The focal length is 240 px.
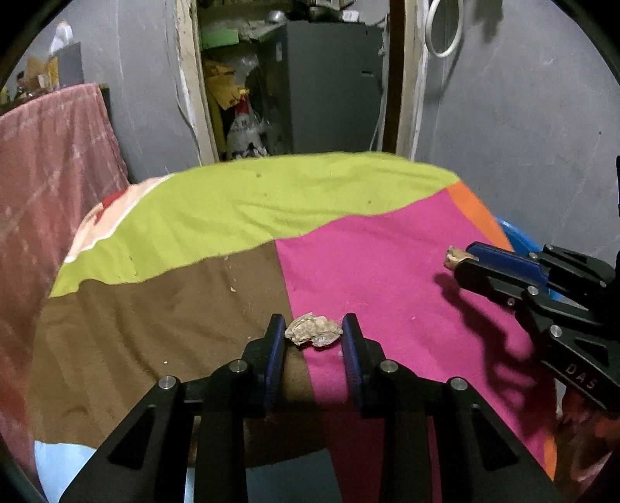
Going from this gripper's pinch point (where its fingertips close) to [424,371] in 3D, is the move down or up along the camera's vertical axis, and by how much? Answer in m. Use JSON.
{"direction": "down", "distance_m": 0.023}

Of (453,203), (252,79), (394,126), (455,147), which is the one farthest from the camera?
(252,79)

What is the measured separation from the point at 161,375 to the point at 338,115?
3.743 ft

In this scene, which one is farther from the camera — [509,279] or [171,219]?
[171,219]

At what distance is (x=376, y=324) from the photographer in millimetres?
124

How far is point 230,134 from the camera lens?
50.90 inches

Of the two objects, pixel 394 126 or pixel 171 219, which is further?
pixel 394 126

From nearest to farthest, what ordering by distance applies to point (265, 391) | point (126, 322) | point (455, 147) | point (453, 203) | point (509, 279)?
point (265, 391) < point (509, 279) < point (126, 322) < point (453, 203) < point (455, 147)

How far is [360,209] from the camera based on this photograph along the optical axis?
0.633 ft

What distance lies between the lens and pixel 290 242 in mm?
173

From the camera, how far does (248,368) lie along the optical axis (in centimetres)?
7.4

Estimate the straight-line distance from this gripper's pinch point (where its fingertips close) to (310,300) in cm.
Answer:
1.5

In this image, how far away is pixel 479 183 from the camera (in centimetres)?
63.6

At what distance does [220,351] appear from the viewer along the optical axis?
115mm

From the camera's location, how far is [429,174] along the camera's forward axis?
7.90 inches

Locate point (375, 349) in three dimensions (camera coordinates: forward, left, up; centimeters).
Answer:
(8.9, -2.6, -3.6)

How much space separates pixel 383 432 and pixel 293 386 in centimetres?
4.8

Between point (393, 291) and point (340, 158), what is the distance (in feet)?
0.604

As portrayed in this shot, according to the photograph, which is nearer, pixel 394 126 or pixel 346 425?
pixel 346 425

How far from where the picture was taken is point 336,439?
0.269 feet

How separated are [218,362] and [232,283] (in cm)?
5.6

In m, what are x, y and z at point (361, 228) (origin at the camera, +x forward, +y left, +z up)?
(0.174, -0.037, 0.024)

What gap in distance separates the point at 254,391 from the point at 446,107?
969 millimetres

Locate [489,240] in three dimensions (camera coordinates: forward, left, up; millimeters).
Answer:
(154, -146, 17)

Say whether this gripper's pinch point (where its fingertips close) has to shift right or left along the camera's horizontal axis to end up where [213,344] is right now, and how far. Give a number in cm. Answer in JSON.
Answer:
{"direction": "left", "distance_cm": 5.4}

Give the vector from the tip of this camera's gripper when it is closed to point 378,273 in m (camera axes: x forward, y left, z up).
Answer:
(0.017, -0.043, 0.027)

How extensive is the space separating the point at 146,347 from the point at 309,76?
1.061 m
